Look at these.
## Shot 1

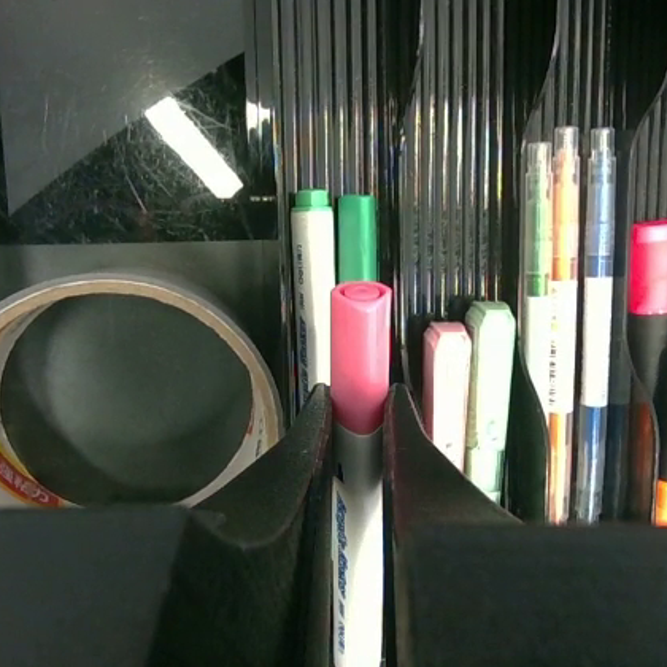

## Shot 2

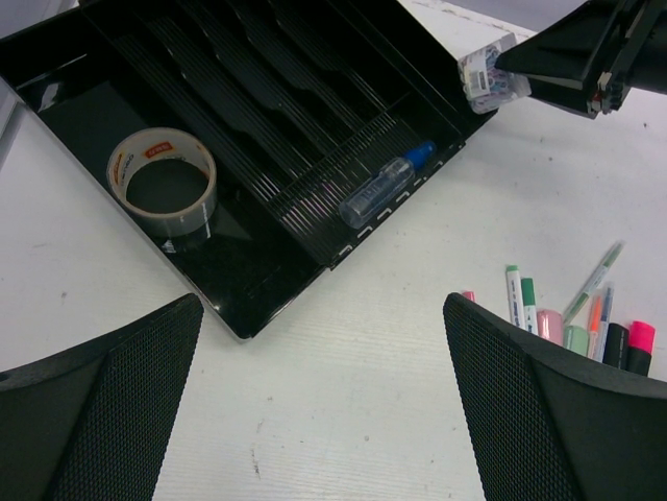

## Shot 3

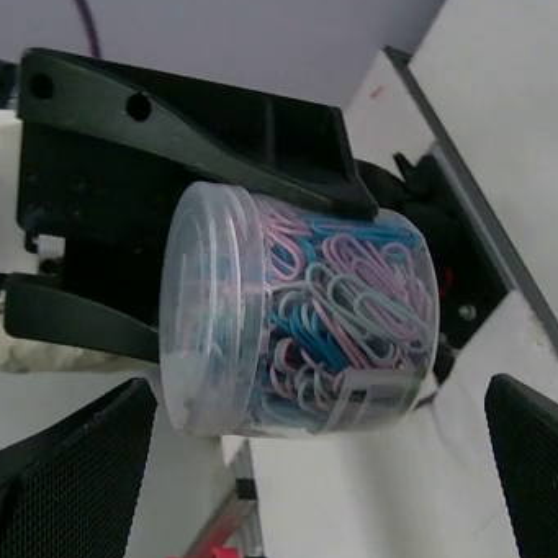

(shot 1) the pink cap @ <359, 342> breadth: 0.5 inches
